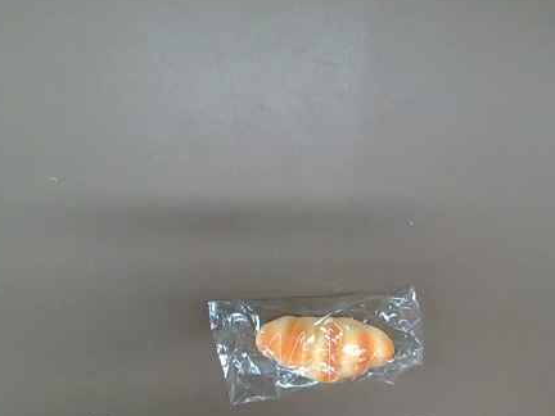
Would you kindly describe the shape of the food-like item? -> An elongated, ridged crescent-roll shape
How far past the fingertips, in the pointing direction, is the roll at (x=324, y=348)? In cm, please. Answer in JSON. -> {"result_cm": 28.3}
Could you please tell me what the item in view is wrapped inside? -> A clear plastic bag
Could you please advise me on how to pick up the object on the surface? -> Please grip it gently around the middle so that it isn't squashed and the slippery wrapper doesn't slide.
